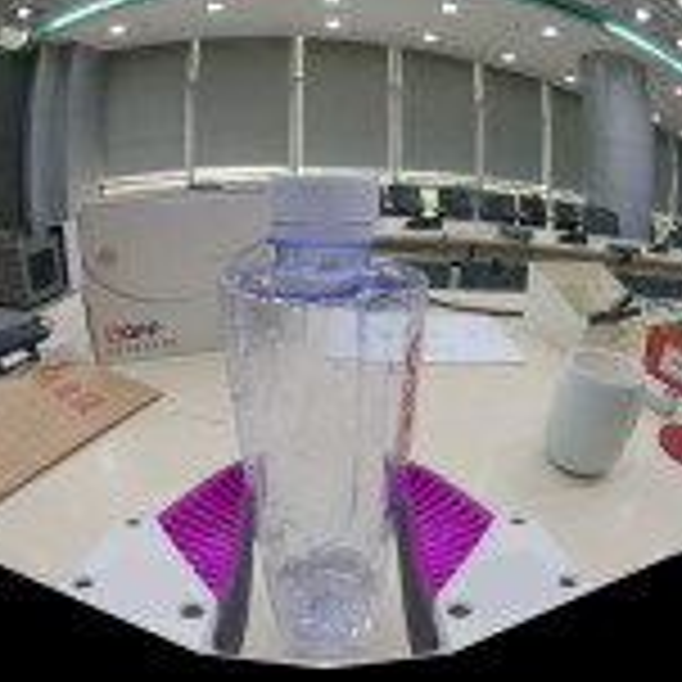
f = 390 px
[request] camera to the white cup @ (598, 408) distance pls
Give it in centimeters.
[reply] 27.2
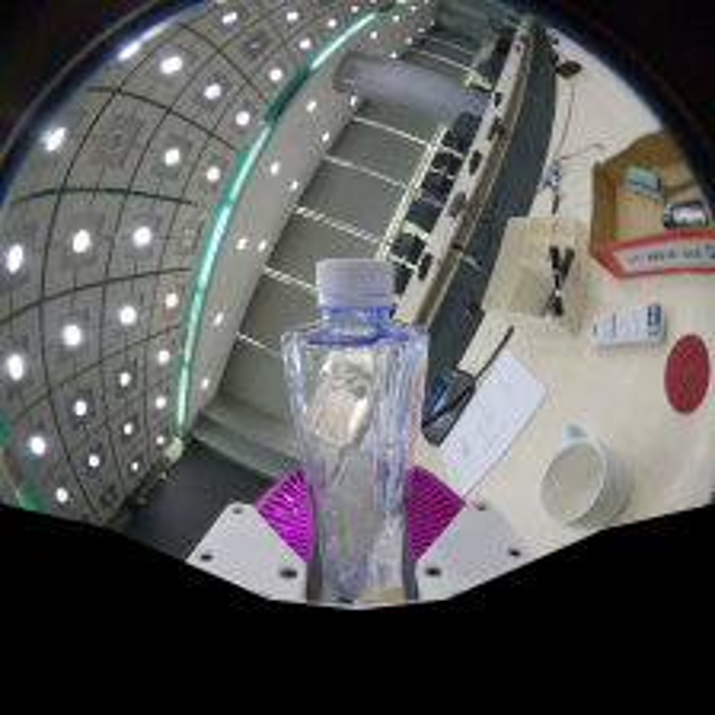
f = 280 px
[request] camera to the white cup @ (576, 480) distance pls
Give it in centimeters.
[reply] 20.1
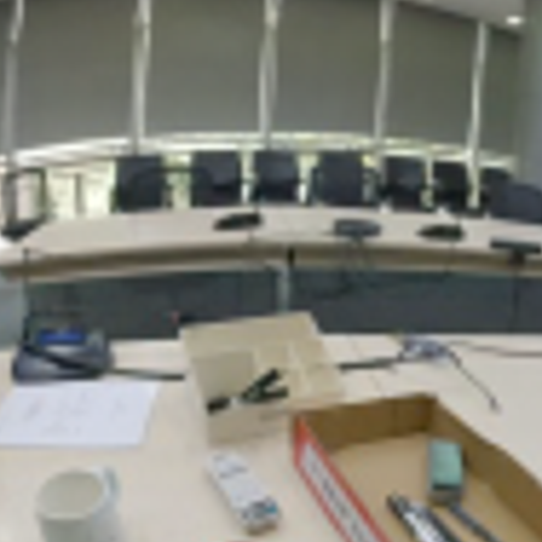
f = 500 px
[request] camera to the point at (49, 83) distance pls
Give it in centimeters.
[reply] 468.7
